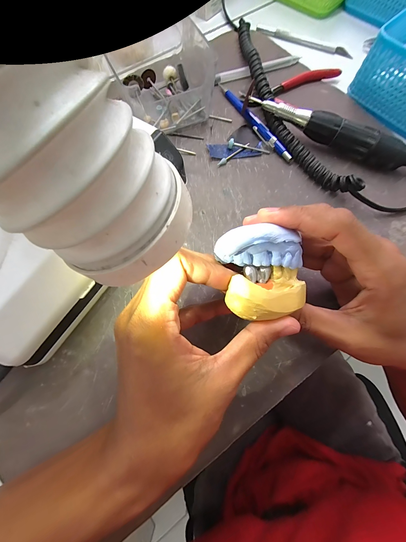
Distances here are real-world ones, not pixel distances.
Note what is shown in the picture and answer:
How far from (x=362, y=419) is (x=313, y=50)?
0.545 metres

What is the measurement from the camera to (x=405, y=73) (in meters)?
0.234

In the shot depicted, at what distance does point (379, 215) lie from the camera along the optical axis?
9.11 inches

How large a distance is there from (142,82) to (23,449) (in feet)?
1.205

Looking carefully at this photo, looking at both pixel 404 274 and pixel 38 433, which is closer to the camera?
pixel 404 274

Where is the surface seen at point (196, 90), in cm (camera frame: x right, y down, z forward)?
(-0.7, -20.3, 25.8)

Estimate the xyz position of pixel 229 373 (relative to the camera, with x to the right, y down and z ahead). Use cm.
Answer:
(1.5, 5.7, 12.8)

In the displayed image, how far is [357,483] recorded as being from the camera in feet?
0.980

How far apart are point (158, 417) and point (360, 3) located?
0.559 meters

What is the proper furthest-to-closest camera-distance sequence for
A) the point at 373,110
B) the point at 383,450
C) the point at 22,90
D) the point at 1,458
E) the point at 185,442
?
the point at 383,450 > the point at 373,110 > the point at 1,458 > the point at 185,442 > the point at 22,90

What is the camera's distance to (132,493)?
0.119 meters

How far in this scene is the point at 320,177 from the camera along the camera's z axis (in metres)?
0.236

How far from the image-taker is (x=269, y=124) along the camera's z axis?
262mm

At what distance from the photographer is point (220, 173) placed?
249 millimetres

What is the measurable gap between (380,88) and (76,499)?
43.8 cm

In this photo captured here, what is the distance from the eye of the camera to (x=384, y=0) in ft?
1.017

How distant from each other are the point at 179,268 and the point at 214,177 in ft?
0.541

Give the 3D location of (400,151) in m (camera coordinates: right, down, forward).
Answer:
(0.198, -0.119, 0.229)

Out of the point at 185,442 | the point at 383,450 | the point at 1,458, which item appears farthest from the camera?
the point at 383,450

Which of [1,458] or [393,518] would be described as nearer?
[1,458]

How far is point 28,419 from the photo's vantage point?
17.3 cm

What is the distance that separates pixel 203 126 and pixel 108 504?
329 millimetres

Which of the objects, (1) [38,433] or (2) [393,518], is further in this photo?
(2) [393,518]
